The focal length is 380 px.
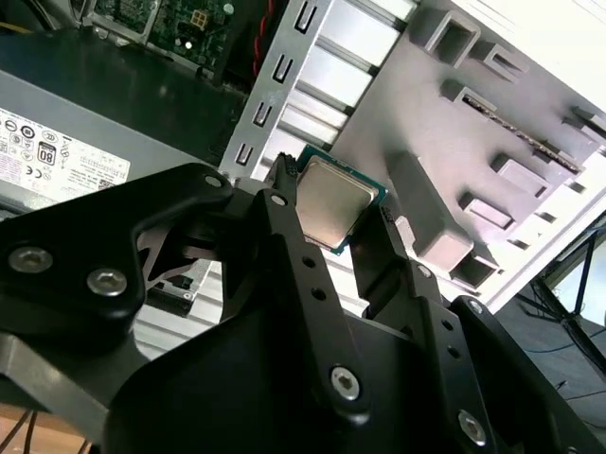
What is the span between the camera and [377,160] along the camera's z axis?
0.359 meters

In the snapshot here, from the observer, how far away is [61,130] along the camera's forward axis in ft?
0.630

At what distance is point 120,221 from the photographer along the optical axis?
7.8 centimetres

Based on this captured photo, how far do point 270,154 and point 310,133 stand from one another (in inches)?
1.72

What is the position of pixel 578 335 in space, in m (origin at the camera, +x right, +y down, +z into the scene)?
(0.835, 0.335, 1.121)

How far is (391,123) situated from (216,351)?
312 millimetres

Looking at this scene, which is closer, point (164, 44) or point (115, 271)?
point (115, 271)

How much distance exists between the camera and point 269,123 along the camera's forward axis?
0.173m

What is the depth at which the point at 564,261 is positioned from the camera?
4.397 feet

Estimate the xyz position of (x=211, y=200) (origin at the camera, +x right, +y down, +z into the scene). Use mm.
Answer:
(-24, -7, 101)

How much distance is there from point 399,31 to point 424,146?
0.102 metres

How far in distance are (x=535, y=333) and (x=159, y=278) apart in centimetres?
198.1

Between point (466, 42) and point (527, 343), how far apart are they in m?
1.850

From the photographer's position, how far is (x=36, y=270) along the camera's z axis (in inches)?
2.39

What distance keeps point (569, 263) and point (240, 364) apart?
1574 millimetres

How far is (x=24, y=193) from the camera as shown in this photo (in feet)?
0.692

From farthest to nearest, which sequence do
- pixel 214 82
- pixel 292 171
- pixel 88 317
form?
pixel 214 82 → pixel 292 171 → pixel 88 317

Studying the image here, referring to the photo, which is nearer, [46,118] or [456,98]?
[46,118]

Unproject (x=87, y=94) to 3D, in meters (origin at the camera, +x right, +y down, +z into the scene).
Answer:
(-0.115, -0.070, 0.199)

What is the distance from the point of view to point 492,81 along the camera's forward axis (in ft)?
1.043

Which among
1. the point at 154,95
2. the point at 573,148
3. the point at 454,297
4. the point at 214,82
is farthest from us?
the point at 454,297

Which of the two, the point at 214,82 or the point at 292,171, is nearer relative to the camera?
the point at 292,171

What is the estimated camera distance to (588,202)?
0.385m
